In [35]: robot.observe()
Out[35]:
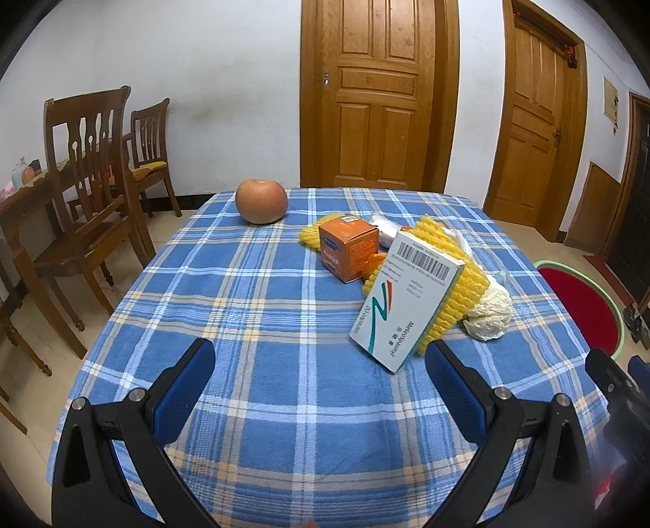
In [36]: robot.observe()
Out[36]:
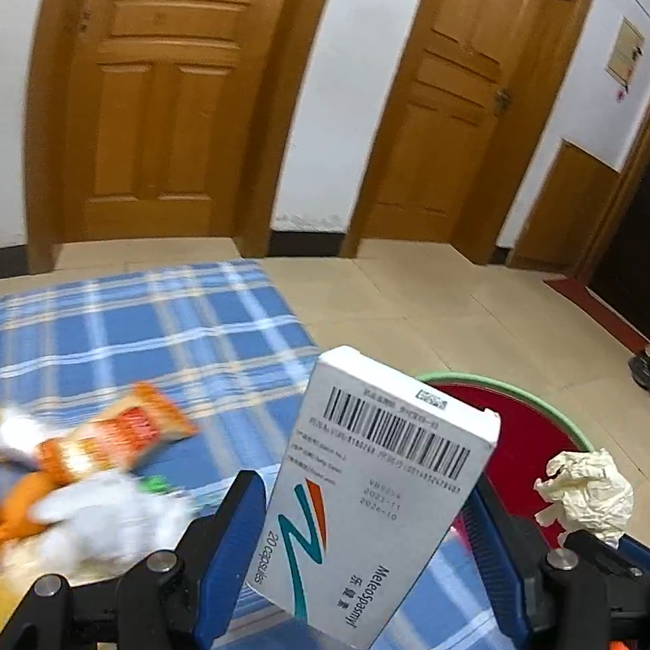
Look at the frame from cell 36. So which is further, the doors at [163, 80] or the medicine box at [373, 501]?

The doors.

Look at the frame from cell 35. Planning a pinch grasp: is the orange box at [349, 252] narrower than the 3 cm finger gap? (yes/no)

No.

